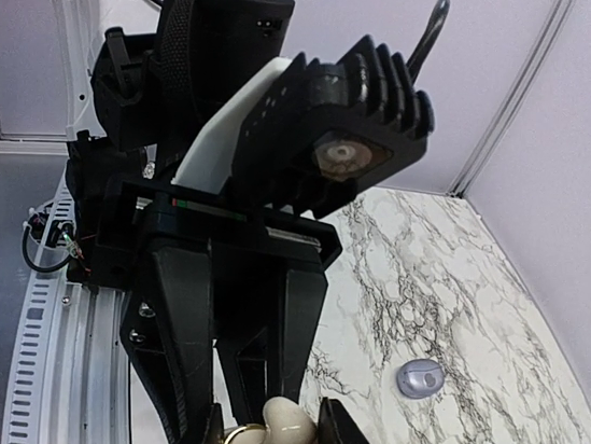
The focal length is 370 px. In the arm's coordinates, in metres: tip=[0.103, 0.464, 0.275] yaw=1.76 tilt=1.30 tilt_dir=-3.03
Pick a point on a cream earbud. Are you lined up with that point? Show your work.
Cream earbud: pixel (285, 427)
Where the gripper would land if lowered vertically: (264, 428)
Error right in the image ~ 0.003 m
Error up in the image ~ -0.002 m
Image right, in the arm's axes = (cos(yaw), sin(yaw)) = (cos(1.76), sin(1.76)) = (-0.188, 0.982)
Image up, in the arm's axes = (-sin(yaw), cos(yaw)) = (-0.982, -0.188)
Move = error right * image right + error up * image up = 0.003 * (-0.188, 0.982) + (-0.002) * (-0.982, -0.188) = (0.001, 0.003) m
Goal = tip + move = (0.103, 0.464) + (0.001, 0.003) = (0.104, 0.467) m
Distance to move = sqrt(0.001**2 + 0.003**2) = 0.003 m
Lined up (within 0.02 m)? 0.003 < 0.02, so yes
